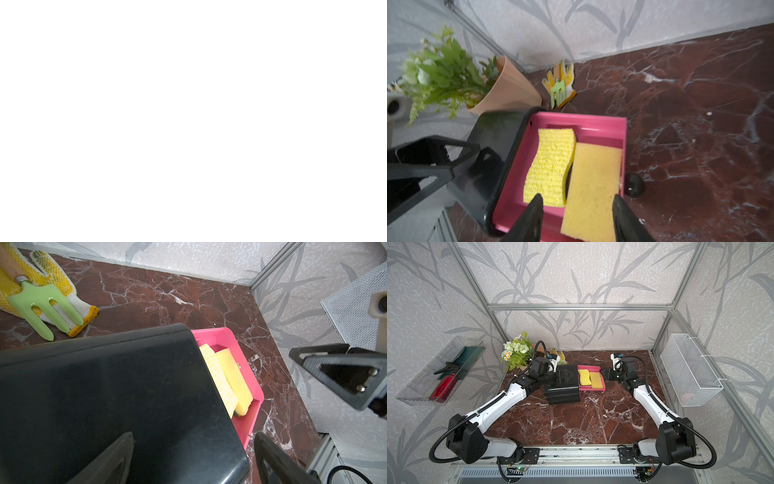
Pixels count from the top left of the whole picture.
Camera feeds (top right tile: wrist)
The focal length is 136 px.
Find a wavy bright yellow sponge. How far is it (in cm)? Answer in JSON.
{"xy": [552, 163], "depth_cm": 21.4}
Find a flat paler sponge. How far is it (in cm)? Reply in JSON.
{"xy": [594, 183], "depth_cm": 19.1}
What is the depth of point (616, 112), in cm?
35.2
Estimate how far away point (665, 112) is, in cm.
28.9
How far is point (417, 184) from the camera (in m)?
0.181
